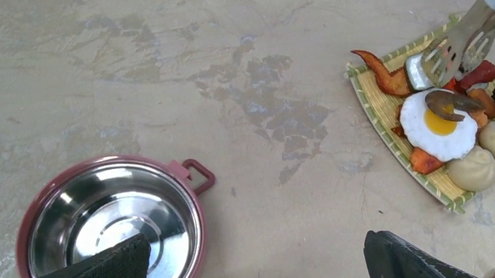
Q1. Not the length, the width: how wide is the food at (473,171)?
A1. My estimate is 0.052 m.

Q2. Determine the distance from the egg at (445,138) to the food at (473,171).
A2. Roughly 0.050 m in a straight line.

Q3. How far does the camera sit from the food at (473,171)?
A3. 0.411 m or so.

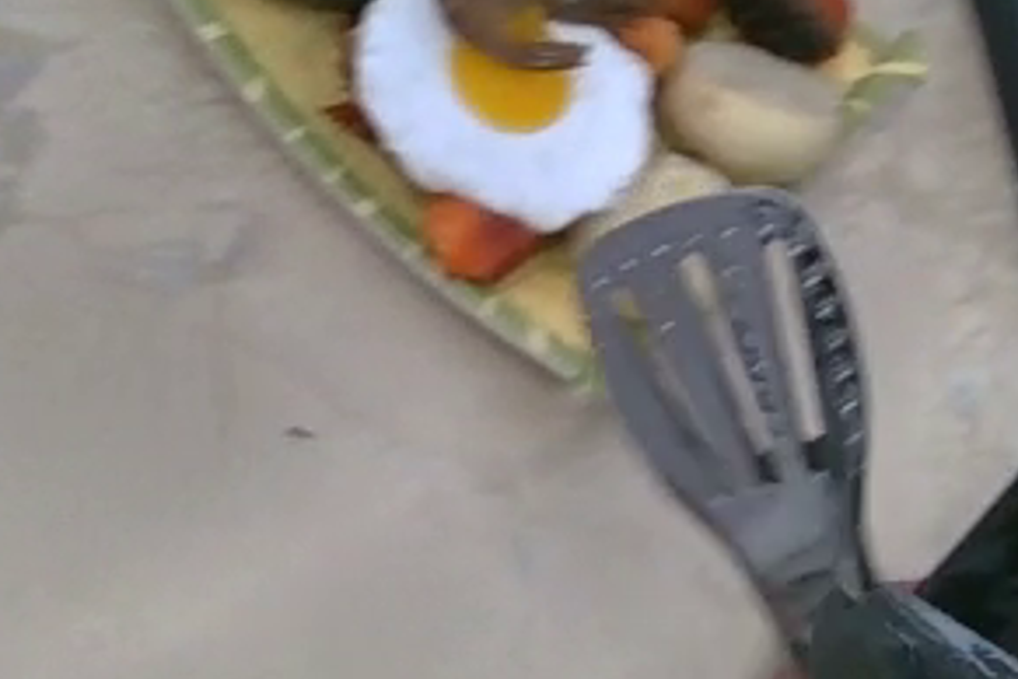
Q4. Determine the distance from the food at (753,110) to the fried egg at (515,138).
A4. Roughly 0.084 m in a straight line.

Q5. How far does the camera sit from the food at (753,110)?
A5. 0.477 m or so.

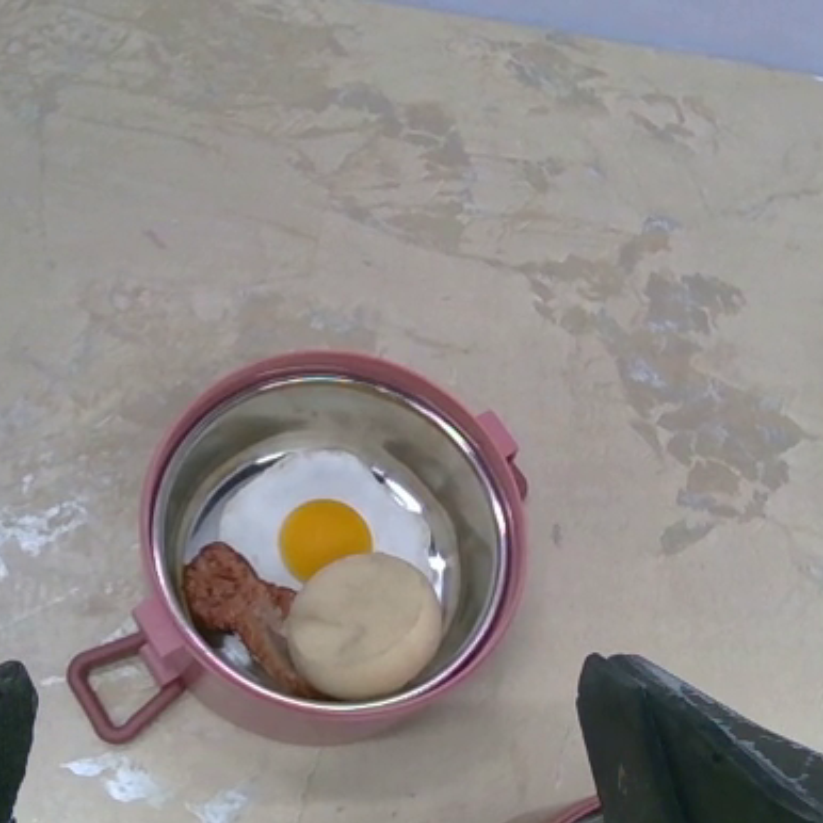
Q6. Determine the distance from the lunch box at (310,399) to the fried egg at (310,517).
A6. Roughly 0.050 m in a straight line.

Q7. How far does the camera sit from the fried egg?
A7. 0.392 m or so.

